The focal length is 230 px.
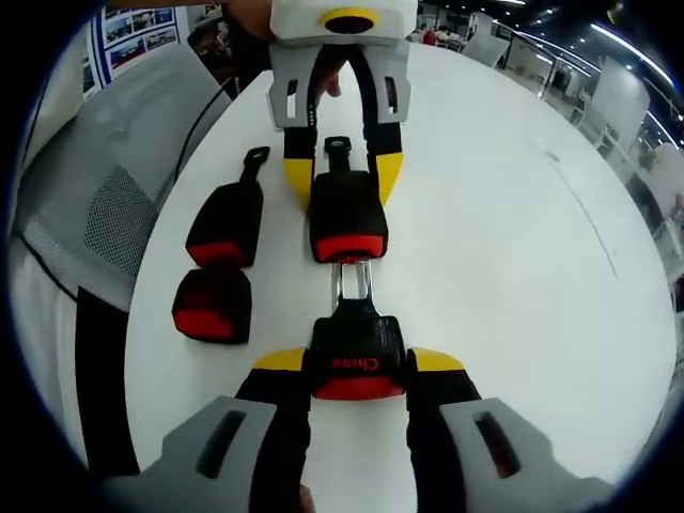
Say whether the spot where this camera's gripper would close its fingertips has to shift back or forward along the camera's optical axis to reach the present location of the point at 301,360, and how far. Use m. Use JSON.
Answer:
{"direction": "back", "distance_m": 0.030}

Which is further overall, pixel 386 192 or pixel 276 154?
pixel 276 154

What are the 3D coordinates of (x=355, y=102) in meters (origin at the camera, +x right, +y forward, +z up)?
(0.012, 0.302, 0.247)

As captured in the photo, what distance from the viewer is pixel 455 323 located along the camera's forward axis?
0.139 m

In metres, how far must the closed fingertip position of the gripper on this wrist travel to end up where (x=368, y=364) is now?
0.026

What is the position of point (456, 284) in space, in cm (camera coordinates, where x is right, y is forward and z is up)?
(8.1, 15.4, -2.1)

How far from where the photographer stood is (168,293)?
0.472 ft

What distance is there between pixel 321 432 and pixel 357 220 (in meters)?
0.134

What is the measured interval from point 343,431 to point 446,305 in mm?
108

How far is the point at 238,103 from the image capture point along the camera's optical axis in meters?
0.338

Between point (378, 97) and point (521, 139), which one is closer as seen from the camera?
point (378, 97)

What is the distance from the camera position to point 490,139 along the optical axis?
0.261 meters

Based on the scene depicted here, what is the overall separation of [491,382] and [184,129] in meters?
0.519

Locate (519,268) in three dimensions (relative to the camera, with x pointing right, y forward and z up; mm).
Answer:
(155, 161, -11)

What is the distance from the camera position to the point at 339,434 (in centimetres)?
10.3

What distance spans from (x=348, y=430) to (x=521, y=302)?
16.2 centimetres

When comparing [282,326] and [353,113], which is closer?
[282,326]

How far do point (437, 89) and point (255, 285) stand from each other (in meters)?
0.492

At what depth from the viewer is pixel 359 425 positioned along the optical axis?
0.106 metres

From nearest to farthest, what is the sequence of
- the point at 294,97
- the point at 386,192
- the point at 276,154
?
1. the point at 294,97
2. the point at 386,192
3. the point at 276,154

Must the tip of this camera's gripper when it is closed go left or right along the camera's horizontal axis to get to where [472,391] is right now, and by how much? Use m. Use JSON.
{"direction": "right", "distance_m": 0.043}

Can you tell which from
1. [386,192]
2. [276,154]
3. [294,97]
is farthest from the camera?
[276,154]

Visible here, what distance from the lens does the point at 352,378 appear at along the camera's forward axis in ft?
0.326

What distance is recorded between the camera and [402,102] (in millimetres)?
128

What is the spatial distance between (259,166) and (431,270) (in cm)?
19.4

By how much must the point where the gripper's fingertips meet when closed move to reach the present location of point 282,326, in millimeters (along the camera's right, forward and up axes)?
(-46, 12, 16)

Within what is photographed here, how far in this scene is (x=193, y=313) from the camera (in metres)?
0.108
